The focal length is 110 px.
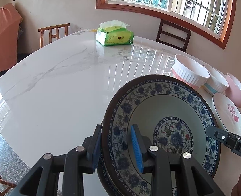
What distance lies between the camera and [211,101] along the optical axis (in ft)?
0.847

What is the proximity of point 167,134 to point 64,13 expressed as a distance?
158.7cm

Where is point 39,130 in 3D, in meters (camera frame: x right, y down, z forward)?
(-0.130, 0.053, 0.141)

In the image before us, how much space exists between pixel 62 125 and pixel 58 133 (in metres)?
0.015

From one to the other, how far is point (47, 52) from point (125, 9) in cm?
97.0

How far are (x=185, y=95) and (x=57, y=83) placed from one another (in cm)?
26.5

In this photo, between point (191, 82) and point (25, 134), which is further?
point (191, 82)

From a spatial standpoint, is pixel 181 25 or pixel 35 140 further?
pixel 181 25

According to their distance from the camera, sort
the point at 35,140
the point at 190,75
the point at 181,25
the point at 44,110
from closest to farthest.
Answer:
the point at 35,140, the point at 44,110, the point at 190,75, the point at 181,25

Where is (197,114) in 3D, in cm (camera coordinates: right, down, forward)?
(13.9, 3.0, 16.6)

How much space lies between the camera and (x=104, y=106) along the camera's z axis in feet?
0.643

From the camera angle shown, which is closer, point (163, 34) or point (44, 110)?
point (44, 110)

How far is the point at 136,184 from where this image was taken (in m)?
0.091

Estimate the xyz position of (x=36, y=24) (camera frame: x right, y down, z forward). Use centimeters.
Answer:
(-130.0, -116.3, 108.1)

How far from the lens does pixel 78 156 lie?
67 mm

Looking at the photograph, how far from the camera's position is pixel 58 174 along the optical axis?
61mm

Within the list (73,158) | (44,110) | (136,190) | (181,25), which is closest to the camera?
(73,158)

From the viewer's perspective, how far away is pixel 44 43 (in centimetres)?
119.3

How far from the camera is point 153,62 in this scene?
350 millimetres

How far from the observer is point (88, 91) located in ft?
0.713

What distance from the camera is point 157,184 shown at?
46mm

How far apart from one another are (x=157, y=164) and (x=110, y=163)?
1.82 inches

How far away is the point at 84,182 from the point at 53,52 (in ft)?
1.321
